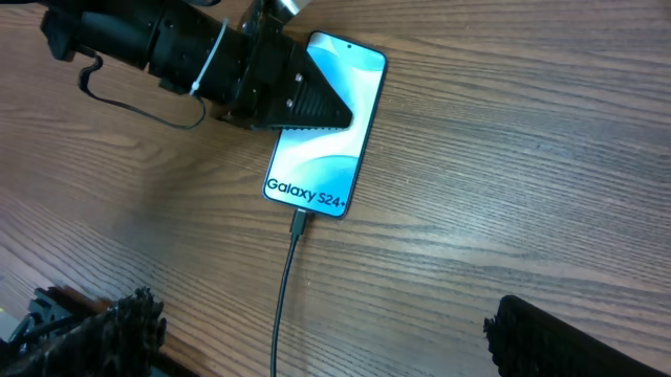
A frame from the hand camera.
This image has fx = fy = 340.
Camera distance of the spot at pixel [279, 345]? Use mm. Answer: The spot at pixel [279, 345] sits about 306 mm away.
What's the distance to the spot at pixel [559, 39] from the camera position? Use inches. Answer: About 10.6 in.
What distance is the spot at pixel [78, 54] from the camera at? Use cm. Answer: Around 49.4 cm.
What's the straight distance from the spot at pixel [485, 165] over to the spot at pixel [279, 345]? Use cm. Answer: It's about 23.7 cm.
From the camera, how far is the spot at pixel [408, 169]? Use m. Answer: That's 0.294 m.
